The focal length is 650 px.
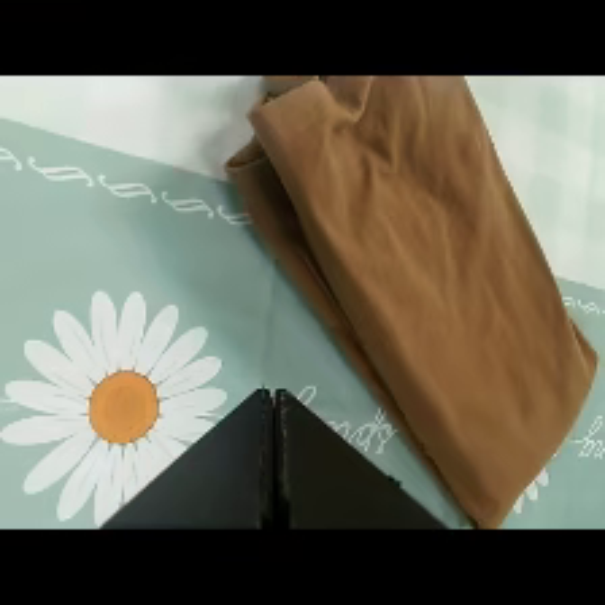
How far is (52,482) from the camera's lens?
12.32 inches

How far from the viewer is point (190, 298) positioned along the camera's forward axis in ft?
1.171

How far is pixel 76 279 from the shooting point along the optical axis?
324 mm

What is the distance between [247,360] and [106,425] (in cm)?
8.8

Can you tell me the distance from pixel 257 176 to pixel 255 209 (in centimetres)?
1.9

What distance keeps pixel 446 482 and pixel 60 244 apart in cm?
30.4

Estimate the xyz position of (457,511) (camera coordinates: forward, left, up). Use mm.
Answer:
(465, -126, -143)

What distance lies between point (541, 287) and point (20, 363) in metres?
0.375

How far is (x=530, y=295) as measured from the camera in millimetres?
488

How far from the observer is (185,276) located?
0.356 m

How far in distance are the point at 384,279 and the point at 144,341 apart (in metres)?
0.153

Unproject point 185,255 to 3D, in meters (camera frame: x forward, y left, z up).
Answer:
(0.356, 0.053, 0.032)

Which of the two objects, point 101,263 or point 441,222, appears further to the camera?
point 441,222

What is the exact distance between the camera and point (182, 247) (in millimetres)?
356

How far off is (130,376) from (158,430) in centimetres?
3.3

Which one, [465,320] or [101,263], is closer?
[101,263]

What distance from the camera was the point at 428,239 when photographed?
0.434 m

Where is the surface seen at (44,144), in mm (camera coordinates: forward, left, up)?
(318, 116, 83)

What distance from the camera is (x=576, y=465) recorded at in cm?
54.1

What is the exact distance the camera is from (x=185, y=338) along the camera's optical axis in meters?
0.354
